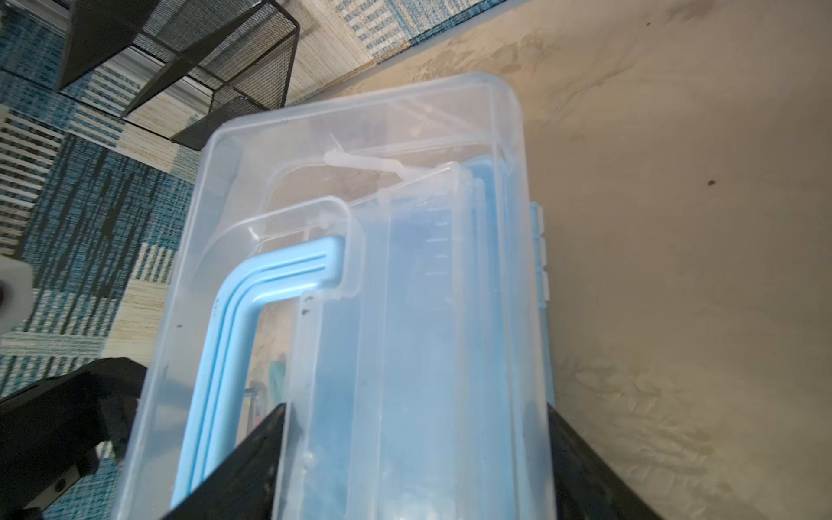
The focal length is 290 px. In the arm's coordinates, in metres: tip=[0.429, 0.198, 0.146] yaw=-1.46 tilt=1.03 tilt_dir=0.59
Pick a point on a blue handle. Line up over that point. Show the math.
Blue handle: pixel (275, 275)
Where the gripper would land: (528, 404)
Gap right in the picture ≈ -0.028 m
Gap up in the picture ≈ 0.043 m
Picture right, in the arm's axes = (cos(yaw), sin(yaw)) = (cos(-1.46), sin(-1.46)) = (0.111, -0.994)
Picture up, in the arm's axes = (-sin(yaw), cos(yaw)) = (0.994, 0.111)
Move = gap right * picture right + gap up * picture up = -0.028 * (0.111, -0.994) + 0.043 * (0.994, 0.111) = (0.040, 0.033) m
New position = tip + move = (0.429, 0.198) + (0.040, 0.033) = (0.469, 0.231) m
Distance to move = sqrt(0.040^2 + 0.033^2) = 0.052 m
Lined up before moving (within 0.02 m)? 0.052 >= 0.02, so no
